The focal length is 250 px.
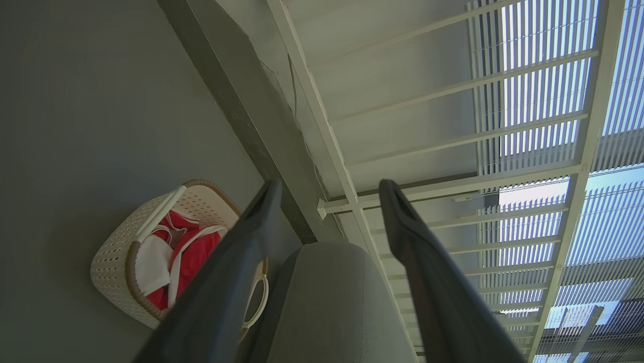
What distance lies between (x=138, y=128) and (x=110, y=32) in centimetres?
20.1

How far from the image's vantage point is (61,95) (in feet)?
1.249

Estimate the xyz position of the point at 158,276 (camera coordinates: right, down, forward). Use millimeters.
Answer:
(-277, 177, 413)

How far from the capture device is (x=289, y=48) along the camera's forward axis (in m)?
0.750

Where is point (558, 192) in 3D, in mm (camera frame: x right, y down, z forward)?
(966, 81, 961)

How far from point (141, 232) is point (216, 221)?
0.641 feet

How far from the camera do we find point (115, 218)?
42.2 centimetres

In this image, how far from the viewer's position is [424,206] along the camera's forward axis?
1.257 metres

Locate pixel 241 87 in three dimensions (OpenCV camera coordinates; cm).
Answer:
(-23.9, -25.8, 74.2)

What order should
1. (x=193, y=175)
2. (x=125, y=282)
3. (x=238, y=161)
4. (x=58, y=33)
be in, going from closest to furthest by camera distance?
(x=125, y=282) < (x=58, y=33) < (x=193, y=175) < (x=238, y=161)

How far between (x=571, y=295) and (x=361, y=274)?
1456 mm

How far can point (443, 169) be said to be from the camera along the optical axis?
117.3 centimetres

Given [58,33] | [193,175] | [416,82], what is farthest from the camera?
[416,82]

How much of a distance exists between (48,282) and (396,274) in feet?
4.467

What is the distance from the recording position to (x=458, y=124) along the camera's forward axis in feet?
3.334

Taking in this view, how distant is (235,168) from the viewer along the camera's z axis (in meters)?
0.753

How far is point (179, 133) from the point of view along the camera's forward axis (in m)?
0.588

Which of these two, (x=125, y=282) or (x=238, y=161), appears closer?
(x=125, y=282)

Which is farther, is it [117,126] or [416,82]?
[416,82]

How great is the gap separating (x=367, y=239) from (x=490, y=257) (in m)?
0.621

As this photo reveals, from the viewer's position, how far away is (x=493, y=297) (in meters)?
1.301

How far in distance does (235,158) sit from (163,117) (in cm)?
24.2

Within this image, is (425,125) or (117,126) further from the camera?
(425,125)
